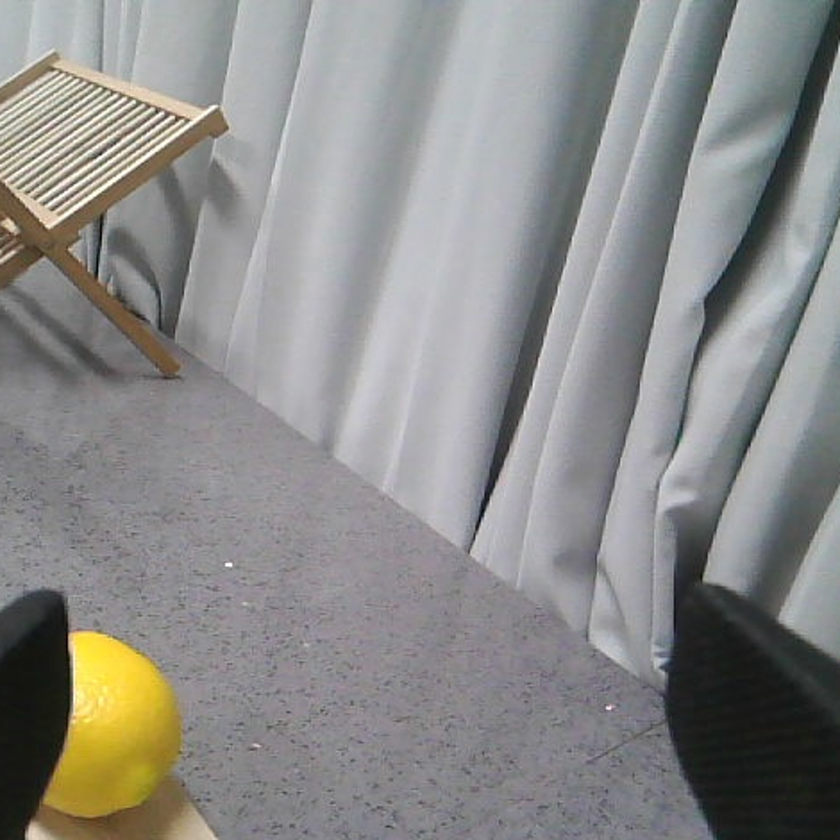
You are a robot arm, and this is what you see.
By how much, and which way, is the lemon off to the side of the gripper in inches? 3.9 left
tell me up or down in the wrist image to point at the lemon down
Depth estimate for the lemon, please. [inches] 13.2
